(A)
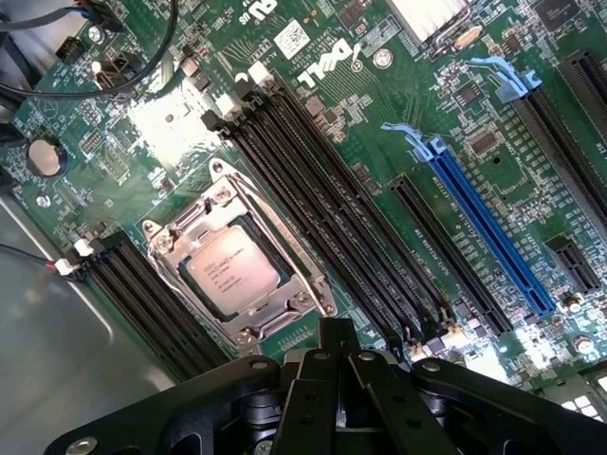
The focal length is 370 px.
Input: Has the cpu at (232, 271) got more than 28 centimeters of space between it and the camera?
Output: no
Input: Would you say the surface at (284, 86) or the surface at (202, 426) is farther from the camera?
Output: surface at (284, 86)
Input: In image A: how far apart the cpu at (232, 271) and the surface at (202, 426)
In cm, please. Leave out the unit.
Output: 11.4
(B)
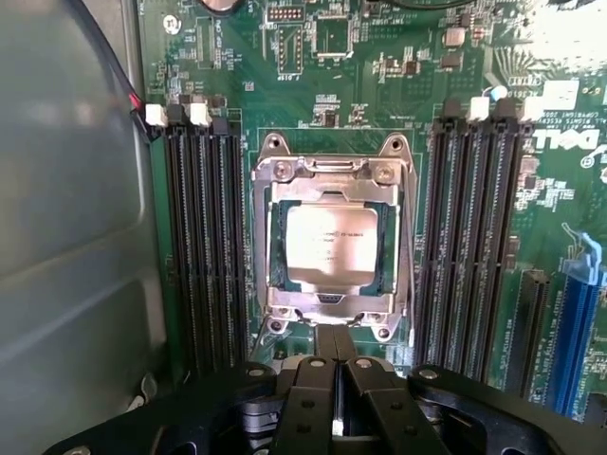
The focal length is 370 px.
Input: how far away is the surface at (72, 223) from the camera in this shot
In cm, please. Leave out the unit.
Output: 14.0
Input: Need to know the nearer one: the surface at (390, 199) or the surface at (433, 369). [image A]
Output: surface at (433, 369)
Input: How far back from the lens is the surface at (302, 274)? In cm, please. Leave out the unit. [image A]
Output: 19.4
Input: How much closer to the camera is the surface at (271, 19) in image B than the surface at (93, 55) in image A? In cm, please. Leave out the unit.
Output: 2.6
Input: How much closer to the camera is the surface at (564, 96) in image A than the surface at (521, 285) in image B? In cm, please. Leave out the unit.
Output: 2.6
